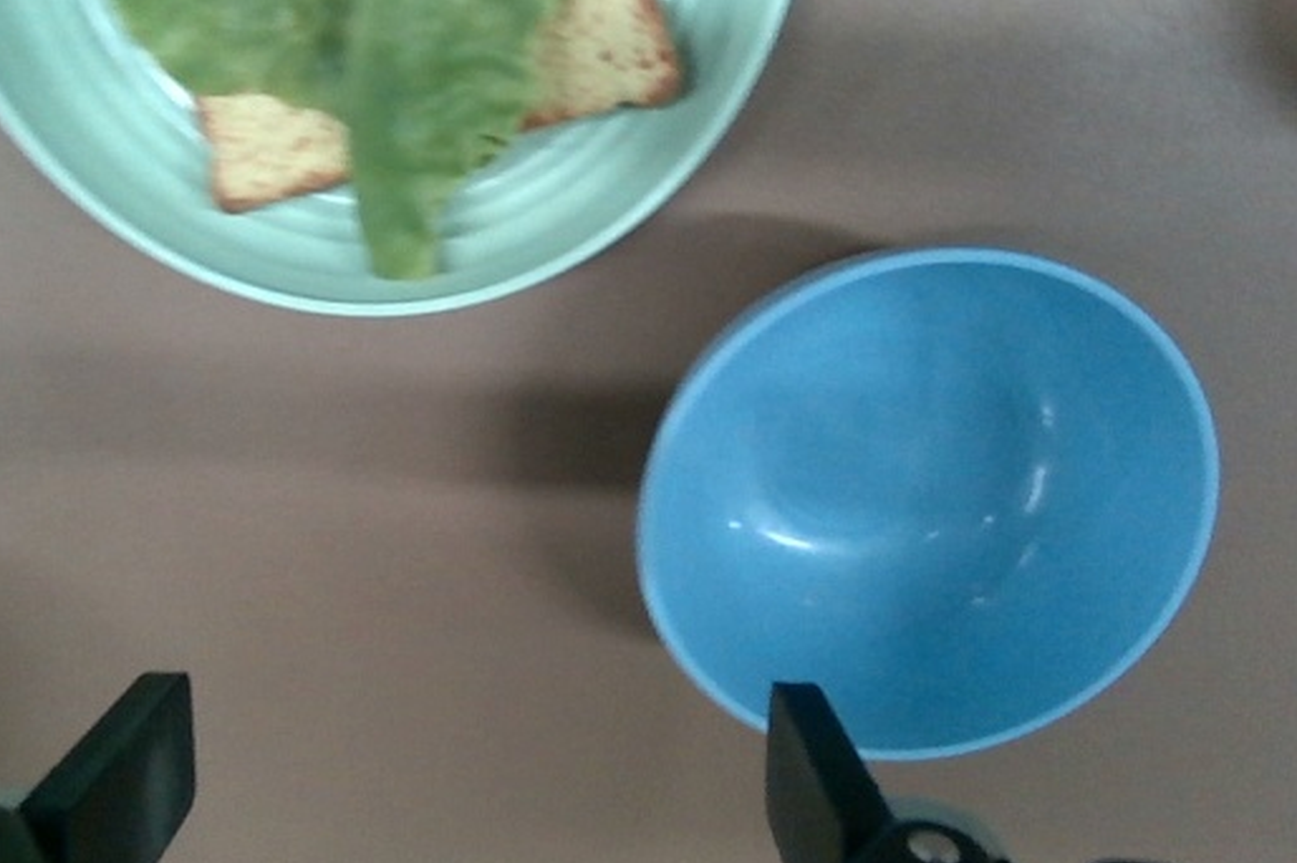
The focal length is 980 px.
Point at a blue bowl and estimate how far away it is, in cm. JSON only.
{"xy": [929, 490], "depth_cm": 27.8}
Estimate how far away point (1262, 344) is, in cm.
27.1
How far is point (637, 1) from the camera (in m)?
0.221
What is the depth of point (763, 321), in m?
0.212
